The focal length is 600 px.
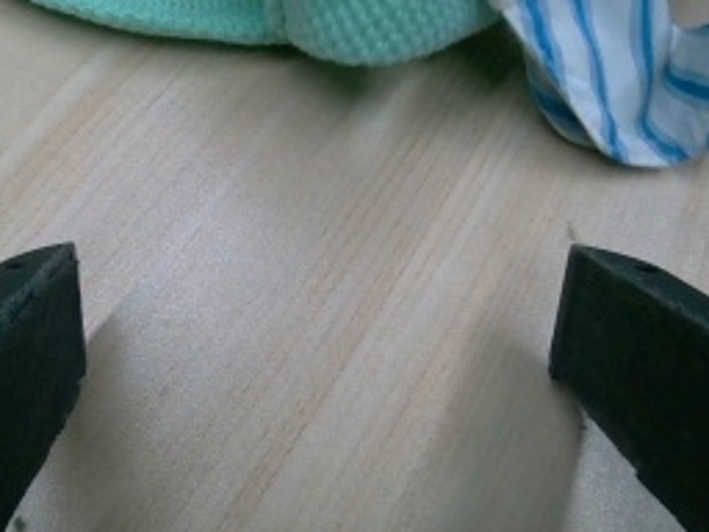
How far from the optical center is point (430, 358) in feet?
0.35

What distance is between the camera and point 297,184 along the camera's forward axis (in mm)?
118

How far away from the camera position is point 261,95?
0.13 meters

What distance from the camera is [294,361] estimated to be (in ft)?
0.34

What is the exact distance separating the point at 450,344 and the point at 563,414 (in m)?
0.02

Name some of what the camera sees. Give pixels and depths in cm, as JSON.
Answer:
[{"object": "striped cloth", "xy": [607, 45], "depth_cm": 12.7}]

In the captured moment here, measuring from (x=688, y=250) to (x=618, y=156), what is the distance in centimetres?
2.2

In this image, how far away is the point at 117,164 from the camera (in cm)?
11.5

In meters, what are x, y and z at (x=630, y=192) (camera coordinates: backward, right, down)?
(-0.128, 0.054, -0.015)

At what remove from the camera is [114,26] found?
0.13m

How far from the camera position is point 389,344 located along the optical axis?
0.11m

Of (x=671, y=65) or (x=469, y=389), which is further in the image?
(x=671, y=65)

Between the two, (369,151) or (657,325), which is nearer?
(657,325)

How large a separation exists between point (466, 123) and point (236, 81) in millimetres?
50

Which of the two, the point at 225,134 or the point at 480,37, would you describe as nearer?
the point at 225,134

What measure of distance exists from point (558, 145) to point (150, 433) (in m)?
0.10

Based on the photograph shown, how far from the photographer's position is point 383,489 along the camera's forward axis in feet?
0.32

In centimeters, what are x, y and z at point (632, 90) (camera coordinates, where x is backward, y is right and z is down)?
(-13.1, 5.6, -3.6)
